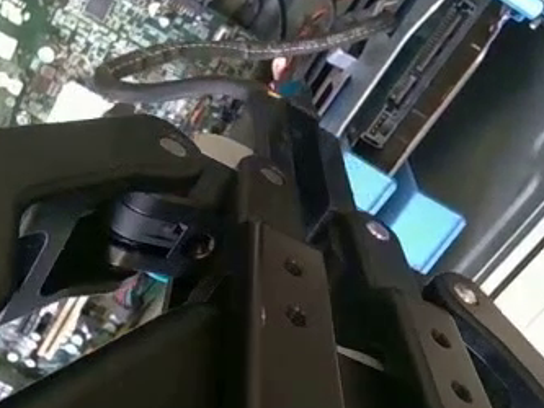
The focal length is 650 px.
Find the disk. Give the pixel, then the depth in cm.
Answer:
(422, 92), 20.9 cm

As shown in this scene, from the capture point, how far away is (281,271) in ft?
0.302

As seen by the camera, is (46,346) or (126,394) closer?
(126,394)

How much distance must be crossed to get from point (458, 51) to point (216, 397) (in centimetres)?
15.8

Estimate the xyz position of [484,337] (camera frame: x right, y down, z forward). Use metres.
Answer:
(0.036, 0.023, 0.112)

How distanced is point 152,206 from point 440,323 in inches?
1.96

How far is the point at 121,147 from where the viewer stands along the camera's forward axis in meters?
0.104

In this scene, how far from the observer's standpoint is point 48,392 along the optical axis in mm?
68

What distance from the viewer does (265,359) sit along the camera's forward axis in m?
0.076

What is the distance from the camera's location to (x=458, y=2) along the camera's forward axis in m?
0.196

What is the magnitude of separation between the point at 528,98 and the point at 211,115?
0.162 metres

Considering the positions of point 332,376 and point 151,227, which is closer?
point 332,376

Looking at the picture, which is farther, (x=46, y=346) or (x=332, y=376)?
(x=46, y=346)

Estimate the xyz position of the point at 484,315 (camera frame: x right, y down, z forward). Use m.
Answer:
(0.038, 0.020, 0.117)

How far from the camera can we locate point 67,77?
1.127ft

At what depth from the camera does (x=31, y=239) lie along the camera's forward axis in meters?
0.093

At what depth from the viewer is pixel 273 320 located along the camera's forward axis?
0.082 meters
